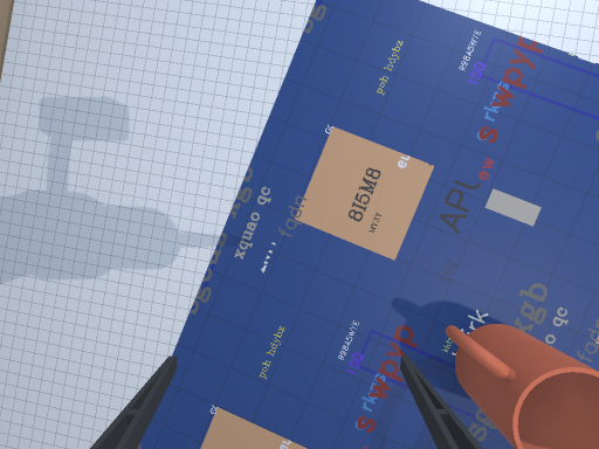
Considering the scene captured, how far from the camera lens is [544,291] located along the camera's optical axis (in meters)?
0.286

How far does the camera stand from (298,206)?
30.2 centimetres

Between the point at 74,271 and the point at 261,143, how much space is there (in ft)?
0.720

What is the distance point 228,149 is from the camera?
30.7 cm

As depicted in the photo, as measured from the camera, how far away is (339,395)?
29.8 cm

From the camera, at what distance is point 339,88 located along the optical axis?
0.300 meters

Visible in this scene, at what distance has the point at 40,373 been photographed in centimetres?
31.9

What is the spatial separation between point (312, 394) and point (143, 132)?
29.2 cm

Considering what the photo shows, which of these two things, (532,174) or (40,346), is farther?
(40,346)

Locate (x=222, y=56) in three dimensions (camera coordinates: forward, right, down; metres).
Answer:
(0.308, -0.072, -0.158)

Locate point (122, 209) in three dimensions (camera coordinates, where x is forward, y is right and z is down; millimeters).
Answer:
(314, -170, -14)

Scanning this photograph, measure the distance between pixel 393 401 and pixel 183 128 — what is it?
0.318m

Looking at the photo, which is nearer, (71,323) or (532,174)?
(532,174)

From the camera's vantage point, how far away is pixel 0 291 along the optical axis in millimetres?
323

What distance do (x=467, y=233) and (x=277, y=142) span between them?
18.9cm

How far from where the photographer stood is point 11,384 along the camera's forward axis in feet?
1.055

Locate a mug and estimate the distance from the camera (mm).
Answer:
(546, 407), 262 mm
